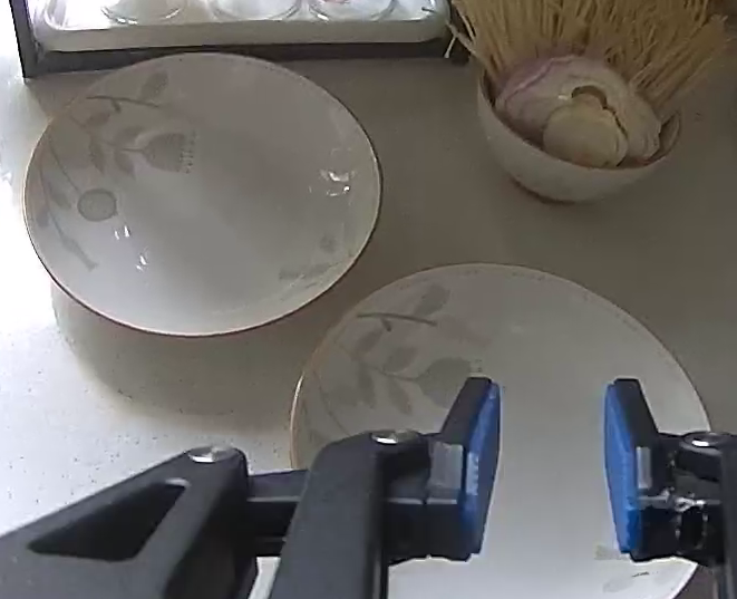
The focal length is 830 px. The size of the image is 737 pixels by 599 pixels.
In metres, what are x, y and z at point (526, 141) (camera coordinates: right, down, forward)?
(0.081, -0.082, 0.423)

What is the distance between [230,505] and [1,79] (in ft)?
1.550

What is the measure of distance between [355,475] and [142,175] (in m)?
0.382

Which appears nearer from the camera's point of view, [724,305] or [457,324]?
[457,324]

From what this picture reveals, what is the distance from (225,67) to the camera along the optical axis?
0.463 m

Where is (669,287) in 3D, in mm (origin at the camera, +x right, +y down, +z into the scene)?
(171, -6, 457)

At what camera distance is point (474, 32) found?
439 millimetres

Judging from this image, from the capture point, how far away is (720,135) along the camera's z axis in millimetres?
537

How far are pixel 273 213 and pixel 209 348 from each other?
8.8cm

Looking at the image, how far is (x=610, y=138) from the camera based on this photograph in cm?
40.2

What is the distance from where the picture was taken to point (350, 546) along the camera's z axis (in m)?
0.082

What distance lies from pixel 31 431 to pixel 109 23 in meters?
0.262

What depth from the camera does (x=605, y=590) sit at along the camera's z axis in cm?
34.0

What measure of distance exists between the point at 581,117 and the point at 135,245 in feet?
0.779

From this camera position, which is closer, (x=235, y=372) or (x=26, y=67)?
(x=235, y=372)

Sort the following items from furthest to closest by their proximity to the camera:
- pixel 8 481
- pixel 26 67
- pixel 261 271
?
pixel 26 67
pixel 261 271
pixel 8 481

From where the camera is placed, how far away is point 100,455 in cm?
36.5

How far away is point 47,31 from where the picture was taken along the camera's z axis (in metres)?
0.479

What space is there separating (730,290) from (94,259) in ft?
1.166

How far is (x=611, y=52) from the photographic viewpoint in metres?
0.433

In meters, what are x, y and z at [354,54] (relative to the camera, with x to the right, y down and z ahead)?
(-0.012, -0.156, 0.523)

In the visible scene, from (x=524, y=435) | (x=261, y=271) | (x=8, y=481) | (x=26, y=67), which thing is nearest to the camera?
(x=8, y=481)

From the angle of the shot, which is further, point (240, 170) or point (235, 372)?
point (240, 170)
